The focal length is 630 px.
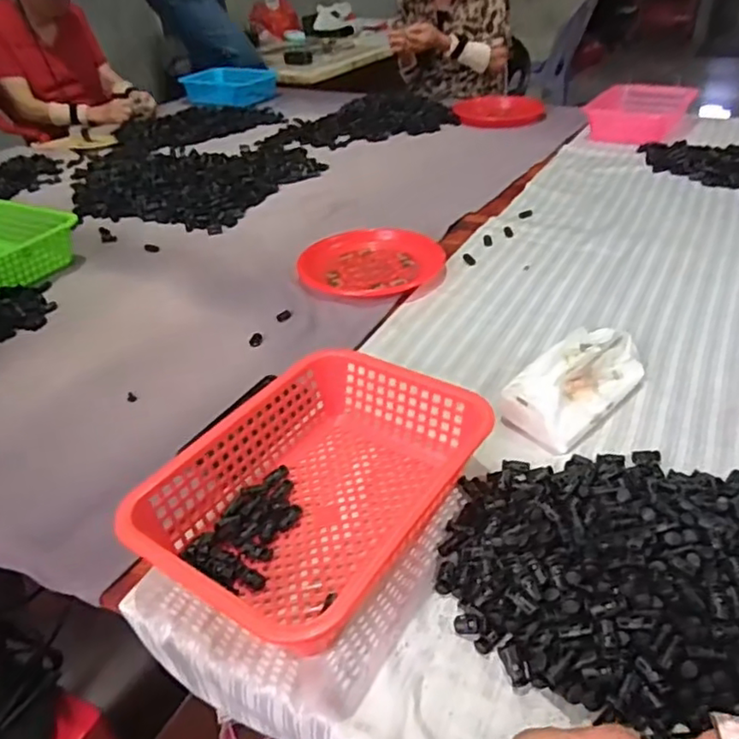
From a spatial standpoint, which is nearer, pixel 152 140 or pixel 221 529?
pixel 221 529

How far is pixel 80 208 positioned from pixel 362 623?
1018 millimetres

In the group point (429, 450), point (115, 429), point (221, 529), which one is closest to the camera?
point (221, 529)

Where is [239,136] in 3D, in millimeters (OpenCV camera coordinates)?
(-330, -594, 1600)

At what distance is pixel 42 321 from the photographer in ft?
2.92

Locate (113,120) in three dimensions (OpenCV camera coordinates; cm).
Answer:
(-71.0, -69.1, 173.8)

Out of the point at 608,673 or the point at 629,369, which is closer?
the point at 608,673

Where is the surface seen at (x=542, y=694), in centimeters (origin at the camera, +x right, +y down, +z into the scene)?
(12.4, 23.3, 44.9)

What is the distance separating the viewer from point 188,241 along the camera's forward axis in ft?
3.59

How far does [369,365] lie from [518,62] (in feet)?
5.15

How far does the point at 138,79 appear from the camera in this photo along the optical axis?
2.49 m

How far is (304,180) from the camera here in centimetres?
130.3

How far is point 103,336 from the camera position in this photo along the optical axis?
2.788ft

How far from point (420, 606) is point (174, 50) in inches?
101.99

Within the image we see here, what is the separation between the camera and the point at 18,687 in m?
0.67

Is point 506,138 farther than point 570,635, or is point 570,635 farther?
point 506,138

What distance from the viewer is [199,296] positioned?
3.052 ft

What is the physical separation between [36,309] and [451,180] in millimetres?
802

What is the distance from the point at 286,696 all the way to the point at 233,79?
1.83 meters

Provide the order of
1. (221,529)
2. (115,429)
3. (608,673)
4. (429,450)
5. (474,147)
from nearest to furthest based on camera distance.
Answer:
1. (608,673)
2. (221,529)
3. (429,450)
4. (115,429)
5. (474,147)

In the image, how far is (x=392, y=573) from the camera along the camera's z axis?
0.54 metres

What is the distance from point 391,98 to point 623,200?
2.472ft

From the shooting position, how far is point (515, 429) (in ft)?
2.21
